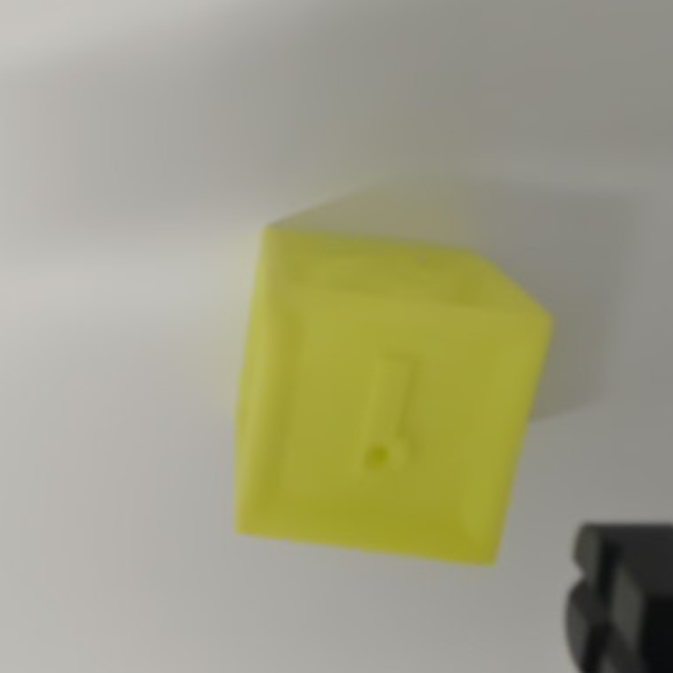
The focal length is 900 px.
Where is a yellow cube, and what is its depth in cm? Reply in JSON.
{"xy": [396, 355], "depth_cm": 17.3}
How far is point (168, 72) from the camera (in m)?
0.208
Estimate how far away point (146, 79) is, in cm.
20.8
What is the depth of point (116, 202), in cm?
21.7
